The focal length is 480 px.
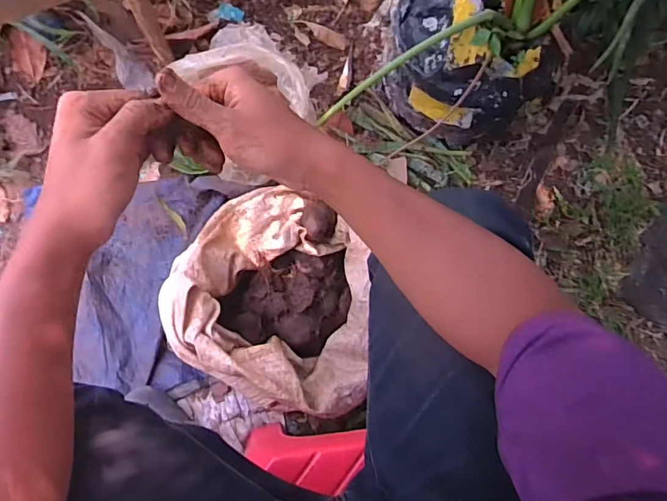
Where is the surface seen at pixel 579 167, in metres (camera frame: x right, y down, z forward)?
(0.496, -0.167, 0.967)

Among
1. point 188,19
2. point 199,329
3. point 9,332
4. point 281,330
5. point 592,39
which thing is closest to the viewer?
point 9,332

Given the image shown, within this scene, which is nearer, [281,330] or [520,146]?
[281,330]

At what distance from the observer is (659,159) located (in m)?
0.982

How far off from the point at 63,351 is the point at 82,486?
11.5 centimetres

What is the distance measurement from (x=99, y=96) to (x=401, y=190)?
0.227 metres

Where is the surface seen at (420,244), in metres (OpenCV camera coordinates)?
(0.068, -0.005, 0.375)

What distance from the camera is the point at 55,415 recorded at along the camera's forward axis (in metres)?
0.319

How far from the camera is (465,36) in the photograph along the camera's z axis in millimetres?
709

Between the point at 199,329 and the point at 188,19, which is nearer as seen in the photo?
the point at 199,329

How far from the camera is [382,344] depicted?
0.490m

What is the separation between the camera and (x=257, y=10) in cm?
101.6

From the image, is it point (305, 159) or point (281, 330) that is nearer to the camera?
point (305, 159)

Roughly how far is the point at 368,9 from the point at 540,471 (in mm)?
989

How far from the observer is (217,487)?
45.0cm

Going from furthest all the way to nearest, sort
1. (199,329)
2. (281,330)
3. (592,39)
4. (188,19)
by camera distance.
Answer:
(188,19) → (592,39) → (281,330) → (199,329)

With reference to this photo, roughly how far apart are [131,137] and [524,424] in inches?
13.00

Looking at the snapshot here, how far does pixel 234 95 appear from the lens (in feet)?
1.166

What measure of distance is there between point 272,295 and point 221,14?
0.621m

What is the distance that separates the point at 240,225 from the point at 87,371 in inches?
13.98

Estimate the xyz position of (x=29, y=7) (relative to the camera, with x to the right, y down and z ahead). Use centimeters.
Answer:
(-46.0, -36.8, 72.4)

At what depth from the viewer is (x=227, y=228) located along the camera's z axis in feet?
2.705

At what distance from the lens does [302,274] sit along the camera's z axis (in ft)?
2.806
